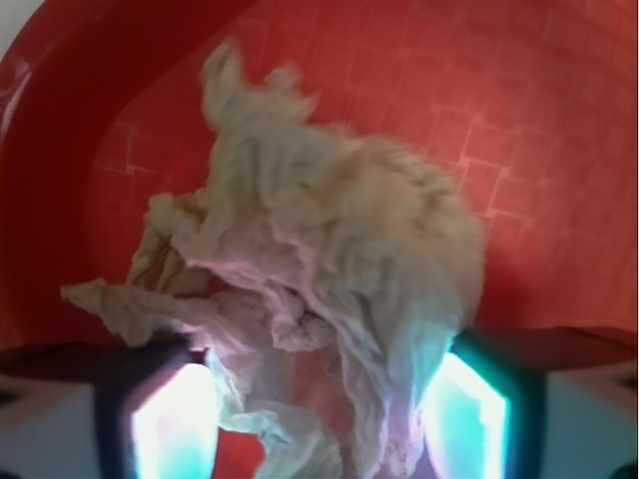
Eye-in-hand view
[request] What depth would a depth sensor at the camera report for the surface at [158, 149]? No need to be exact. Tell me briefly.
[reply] About 3 inches from the camera.
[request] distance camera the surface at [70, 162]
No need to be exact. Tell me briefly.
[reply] Approximately 3 inches.
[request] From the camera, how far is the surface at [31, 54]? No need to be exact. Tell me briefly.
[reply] Roughly 2 inches from the viewpoint.
